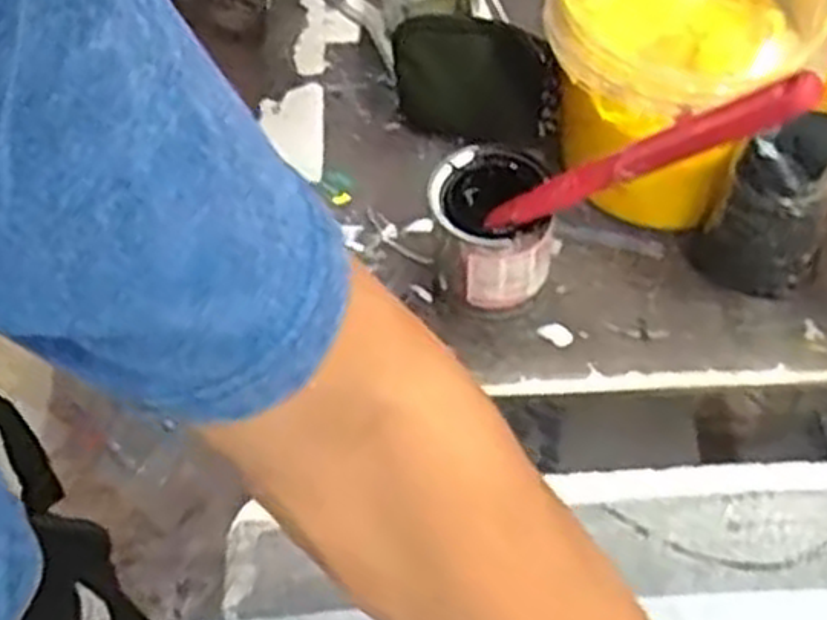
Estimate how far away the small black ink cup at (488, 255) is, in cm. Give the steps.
Edge pixels: (491, 146), (491, 314)
True size ~ 10.0 cm
Size in pixels = 314 - 146 = 168 px
Focal length ~ 1050 px
Depth = focal length * true size / size in pixels = 1050 * 10.0 / 168 = 62.5 cm
